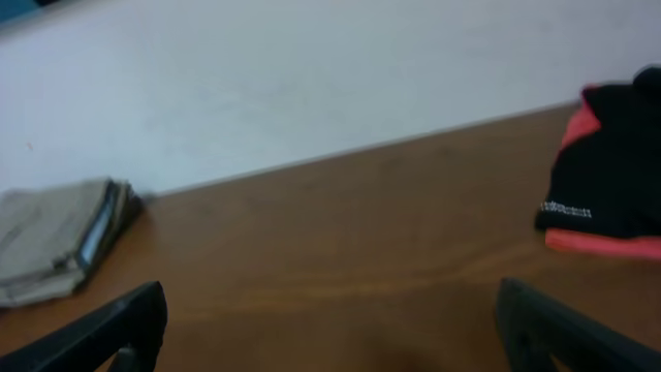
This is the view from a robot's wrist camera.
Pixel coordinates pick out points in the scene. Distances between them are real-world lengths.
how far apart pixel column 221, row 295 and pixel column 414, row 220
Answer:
239 millimetres
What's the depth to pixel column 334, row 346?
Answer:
284 millimetres
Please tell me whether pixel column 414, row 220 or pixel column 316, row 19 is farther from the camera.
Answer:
pixel column 316, row 19
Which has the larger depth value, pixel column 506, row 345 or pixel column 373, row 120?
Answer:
pixel column 373, row 120
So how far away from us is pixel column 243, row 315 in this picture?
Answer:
343 millimetres
